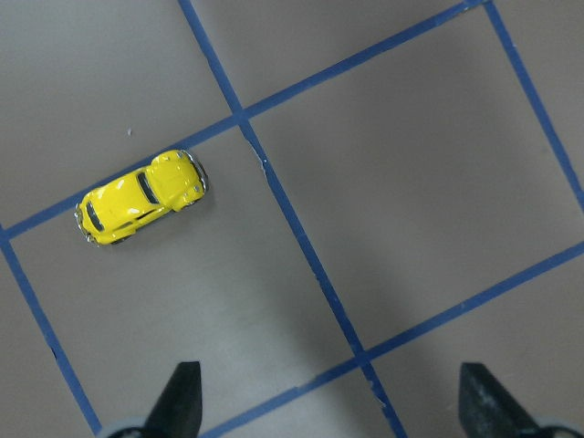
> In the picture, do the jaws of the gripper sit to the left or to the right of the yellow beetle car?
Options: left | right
right
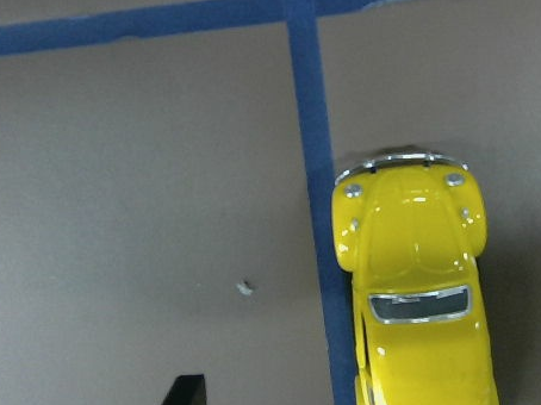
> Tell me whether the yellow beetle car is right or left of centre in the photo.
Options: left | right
right
